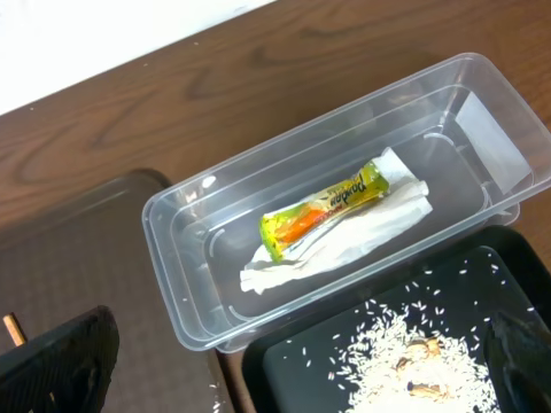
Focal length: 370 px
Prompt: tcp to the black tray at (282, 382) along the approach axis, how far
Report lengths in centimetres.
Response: The axial distance from the jaws to the black tray at (282, 382) is 17.1 centimetres.

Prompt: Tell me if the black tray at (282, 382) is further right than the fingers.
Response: No.

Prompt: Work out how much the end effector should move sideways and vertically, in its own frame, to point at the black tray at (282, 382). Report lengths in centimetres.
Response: The alignment correction needed for the black tray at (282, 382) in the gripper frame is 1.3 centimetres to the left and 22.0 centimetres down.

